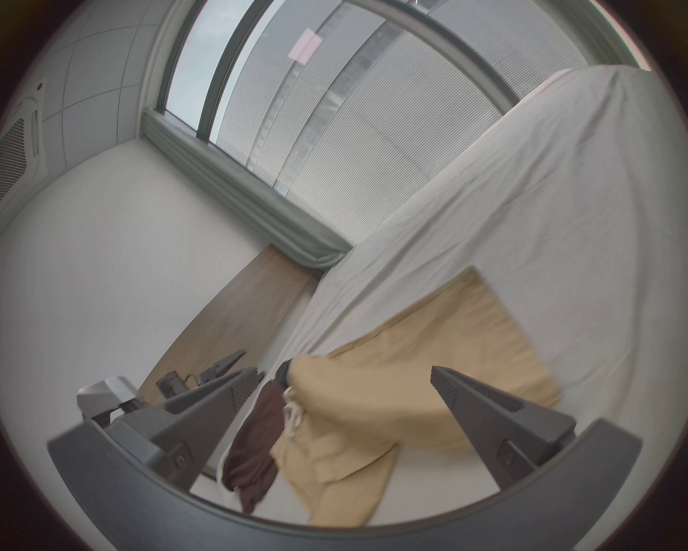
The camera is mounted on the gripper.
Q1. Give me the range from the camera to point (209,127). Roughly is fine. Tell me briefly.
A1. Roughly 42 inches.

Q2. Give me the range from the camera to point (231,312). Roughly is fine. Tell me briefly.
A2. Roughly 37 inches.

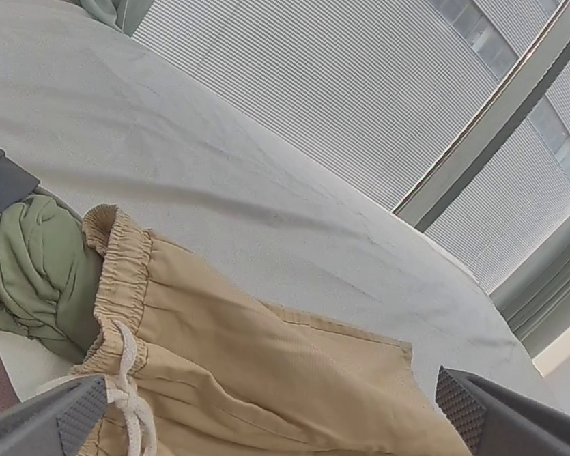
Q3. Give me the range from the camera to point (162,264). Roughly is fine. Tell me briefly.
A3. Roughly 9 inches.

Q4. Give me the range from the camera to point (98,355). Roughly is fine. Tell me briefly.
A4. Roughly 7 inches.

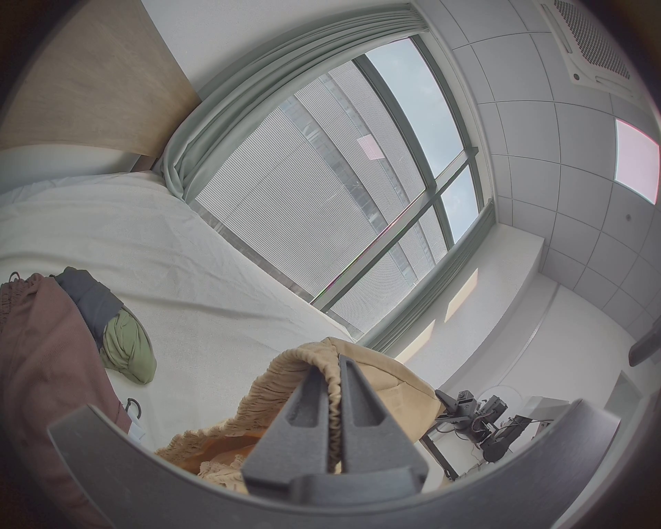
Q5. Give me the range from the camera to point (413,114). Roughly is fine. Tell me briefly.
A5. Roughly 49 inches.

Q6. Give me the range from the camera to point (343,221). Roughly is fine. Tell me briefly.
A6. Roughly 57 inches.

